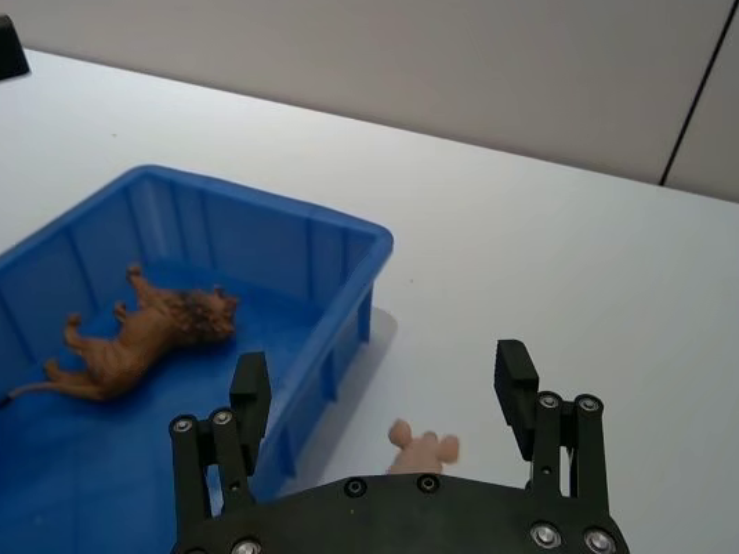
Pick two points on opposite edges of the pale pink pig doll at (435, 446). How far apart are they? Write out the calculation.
True size ~ 2.7 cm
Endpoints: (395, 446), (459, 446)
Size in pixels = 459 - 395 = 64 px
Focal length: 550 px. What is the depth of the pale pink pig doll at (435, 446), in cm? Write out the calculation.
Depth = focal length * true size / size in pixels = 550 * 2.7 / 64 = 23.2 cm
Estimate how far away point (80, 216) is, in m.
0.306
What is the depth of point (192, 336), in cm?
30.0
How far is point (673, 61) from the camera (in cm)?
44.3
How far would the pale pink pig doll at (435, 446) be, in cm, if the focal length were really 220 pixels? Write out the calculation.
Depth = focal length * true size / size in pixels = 220 * 2.7 / 64 = 9.3 cm
